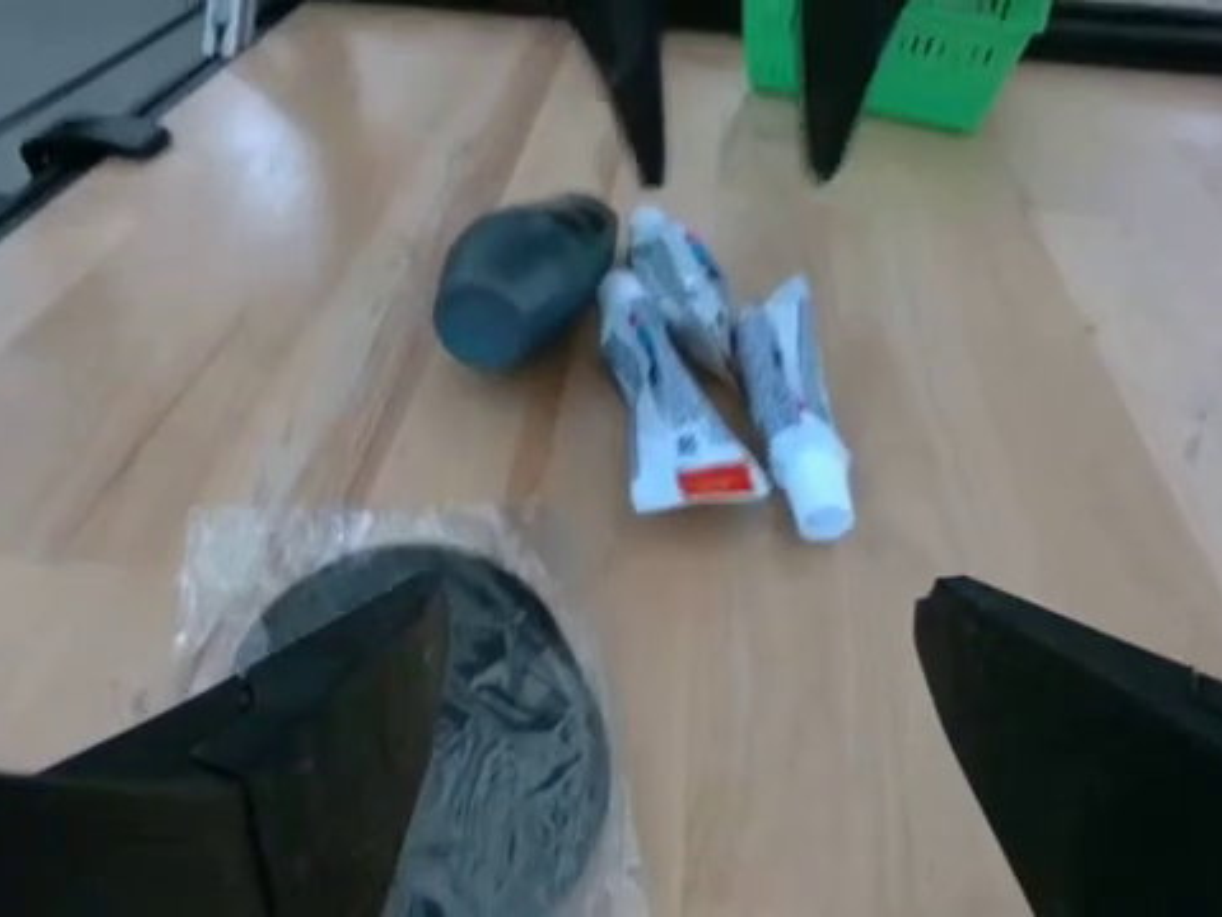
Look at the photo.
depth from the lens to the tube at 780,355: 0.247 m
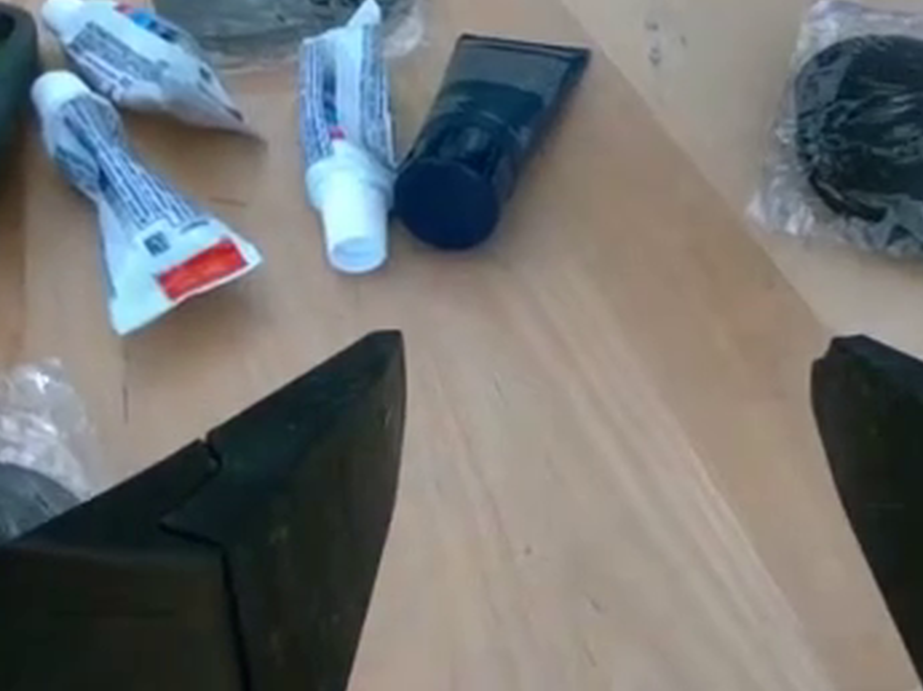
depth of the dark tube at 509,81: 0.266 m
